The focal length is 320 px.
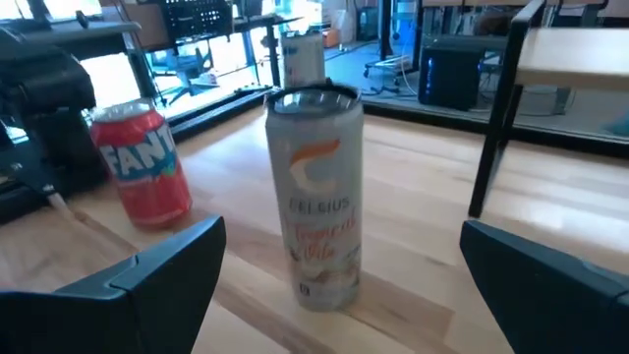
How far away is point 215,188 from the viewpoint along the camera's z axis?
396mm

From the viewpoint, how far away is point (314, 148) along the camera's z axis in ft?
0.54

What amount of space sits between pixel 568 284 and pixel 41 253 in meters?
0.41

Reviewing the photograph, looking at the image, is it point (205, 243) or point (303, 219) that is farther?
point (303, 219)

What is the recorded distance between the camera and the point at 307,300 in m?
0.23

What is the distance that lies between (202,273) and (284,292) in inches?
7.07

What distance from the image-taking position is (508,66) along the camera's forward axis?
0.790ft

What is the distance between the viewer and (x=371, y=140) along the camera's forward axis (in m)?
0.48

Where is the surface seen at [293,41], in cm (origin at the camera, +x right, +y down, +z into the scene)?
(-3.3, -16.3, 38.5)

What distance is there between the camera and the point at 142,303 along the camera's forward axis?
0.211 feet

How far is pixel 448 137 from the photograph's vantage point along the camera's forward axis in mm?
472

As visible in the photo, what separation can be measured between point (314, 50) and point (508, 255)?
0.36 meters

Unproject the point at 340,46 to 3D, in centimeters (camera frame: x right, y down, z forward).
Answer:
(32.9, -210.7, 518.1)

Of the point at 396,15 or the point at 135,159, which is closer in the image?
the point at 135,159

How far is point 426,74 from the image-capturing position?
2.84 m

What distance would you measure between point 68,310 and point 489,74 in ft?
10.98

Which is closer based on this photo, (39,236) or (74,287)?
(74,287)
